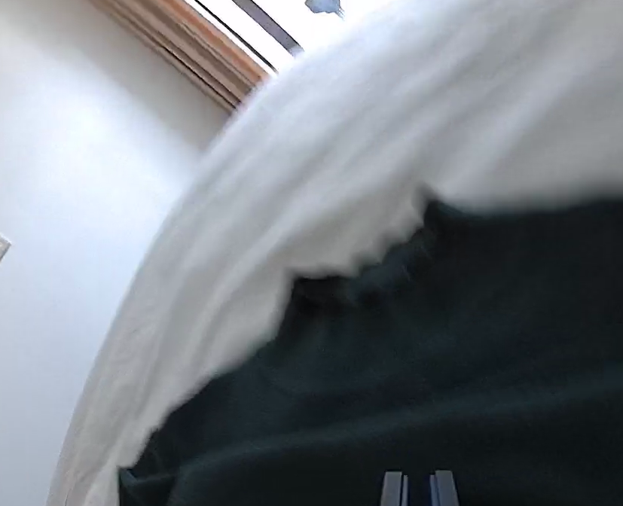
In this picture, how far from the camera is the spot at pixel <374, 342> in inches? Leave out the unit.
7.5
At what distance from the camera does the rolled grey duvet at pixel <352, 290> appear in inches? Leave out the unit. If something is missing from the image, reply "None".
None
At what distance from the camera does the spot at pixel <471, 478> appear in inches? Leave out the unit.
4.5
